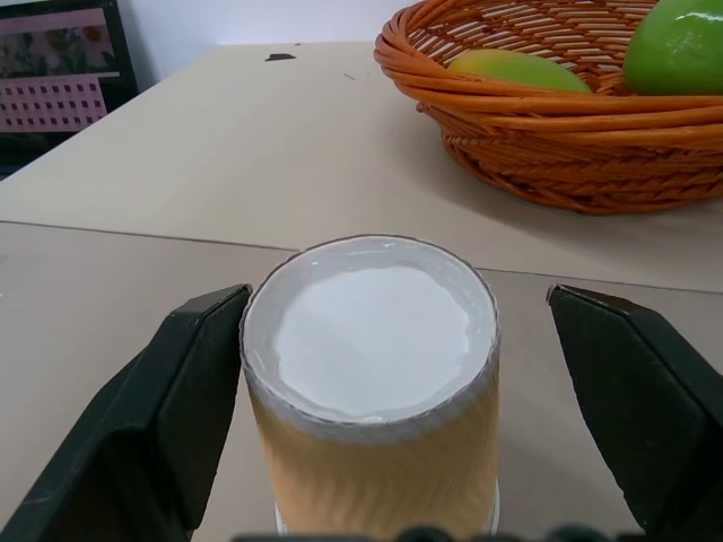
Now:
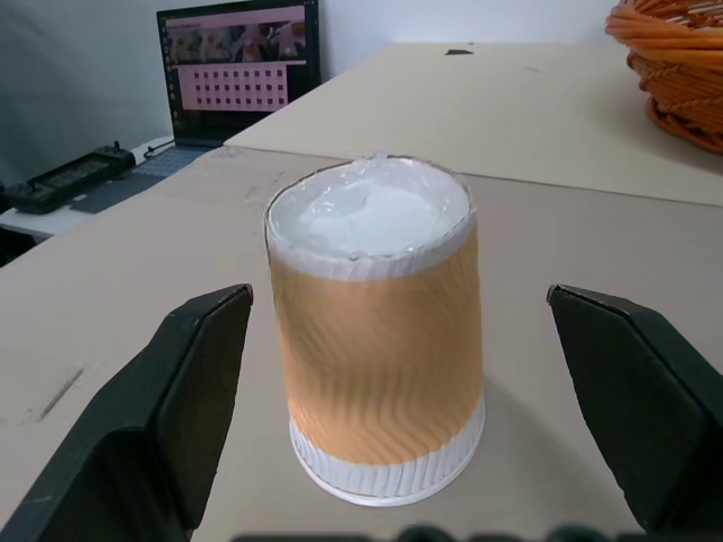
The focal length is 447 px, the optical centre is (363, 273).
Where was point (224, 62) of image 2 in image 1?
[27, 76]
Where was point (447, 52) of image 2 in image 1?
[269, 57]
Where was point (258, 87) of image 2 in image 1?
[72, 104]
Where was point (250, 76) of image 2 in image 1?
[60, 91]
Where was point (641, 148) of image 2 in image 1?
[424, 188]
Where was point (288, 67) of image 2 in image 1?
[101, 80]
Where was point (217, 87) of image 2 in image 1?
[25, 105]
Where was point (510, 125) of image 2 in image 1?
[297, 163]
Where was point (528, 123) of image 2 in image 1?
[317, 158]
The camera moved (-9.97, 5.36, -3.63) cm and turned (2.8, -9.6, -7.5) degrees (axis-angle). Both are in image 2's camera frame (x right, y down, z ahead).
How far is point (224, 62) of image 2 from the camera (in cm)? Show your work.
Match in image 1: (27, 76)
Lens distortion: too large to triangulate
Estimated depth ≈ 75.1 cm
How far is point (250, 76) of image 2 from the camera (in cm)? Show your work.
Match in image 1: (60, 91)
Lens distortion: too large to triangulate
Estimated depth ≈ 73.9 cm
